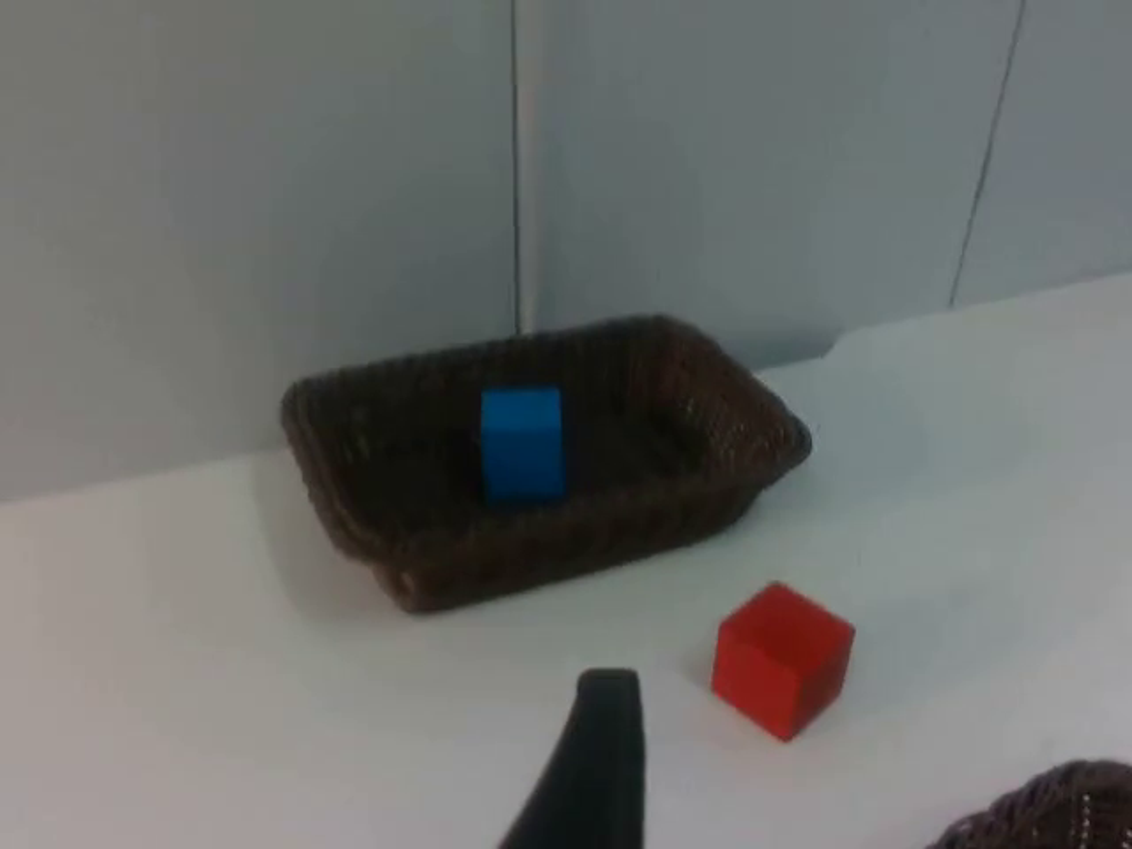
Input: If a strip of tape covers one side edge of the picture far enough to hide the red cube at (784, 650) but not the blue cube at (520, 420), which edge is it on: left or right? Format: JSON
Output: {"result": "right"}
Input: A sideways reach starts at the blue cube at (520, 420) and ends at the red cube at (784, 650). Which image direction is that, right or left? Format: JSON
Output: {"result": "right"}
